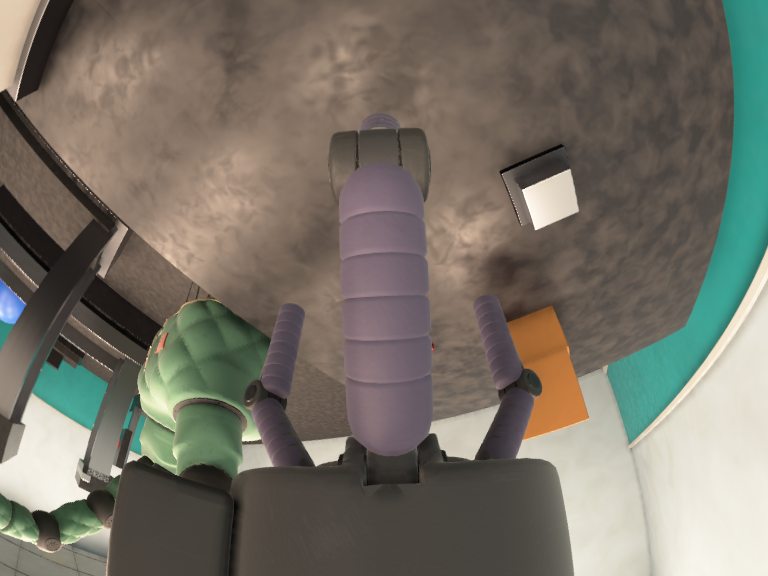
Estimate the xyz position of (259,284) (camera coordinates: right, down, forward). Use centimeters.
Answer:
(-20.5, -0.6, 47.1)

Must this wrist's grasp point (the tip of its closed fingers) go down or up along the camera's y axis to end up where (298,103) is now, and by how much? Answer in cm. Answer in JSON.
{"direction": "up", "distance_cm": 18.4}

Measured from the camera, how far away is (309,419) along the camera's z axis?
3541 mm

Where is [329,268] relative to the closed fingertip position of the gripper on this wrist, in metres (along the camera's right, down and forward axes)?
(-0.082, -0.018, 0.314)

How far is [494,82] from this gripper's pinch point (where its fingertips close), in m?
0.26

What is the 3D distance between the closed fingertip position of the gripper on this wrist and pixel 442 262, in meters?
0.32

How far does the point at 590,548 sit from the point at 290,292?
3429mm

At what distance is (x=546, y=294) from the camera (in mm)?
487

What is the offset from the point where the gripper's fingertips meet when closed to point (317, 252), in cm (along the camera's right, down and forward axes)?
(-9.6, -3.9, 29.1)

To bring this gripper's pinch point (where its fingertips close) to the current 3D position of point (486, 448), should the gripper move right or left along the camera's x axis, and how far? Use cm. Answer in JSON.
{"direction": "right", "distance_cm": 3.3}

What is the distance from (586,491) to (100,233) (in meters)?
4.21

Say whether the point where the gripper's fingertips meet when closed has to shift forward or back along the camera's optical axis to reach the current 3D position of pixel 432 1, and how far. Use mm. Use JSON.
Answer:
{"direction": "forward", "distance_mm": 59}

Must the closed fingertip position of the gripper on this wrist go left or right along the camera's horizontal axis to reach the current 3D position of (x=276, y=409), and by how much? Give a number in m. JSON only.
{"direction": "left", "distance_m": 0.044}

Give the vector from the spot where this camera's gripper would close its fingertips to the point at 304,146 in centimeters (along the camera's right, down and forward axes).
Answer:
(-9.1, -14.8, 17.6)

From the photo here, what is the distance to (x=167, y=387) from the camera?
1.569 feet

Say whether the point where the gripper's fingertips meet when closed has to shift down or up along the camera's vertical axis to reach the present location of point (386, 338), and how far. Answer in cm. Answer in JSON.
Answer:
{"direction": "down", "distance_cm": 1.8}

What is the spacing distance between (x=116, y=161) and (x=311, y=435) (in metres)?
4.60

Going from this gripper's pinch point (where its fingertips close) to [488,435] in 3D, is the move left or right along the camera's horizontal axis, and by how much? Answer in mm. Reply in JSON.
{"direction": "right", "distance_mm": 36}

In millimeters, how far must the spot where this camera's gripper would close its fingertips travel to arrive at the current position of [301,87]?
248

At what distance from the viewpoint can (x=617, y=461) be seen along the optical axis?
201.0cm
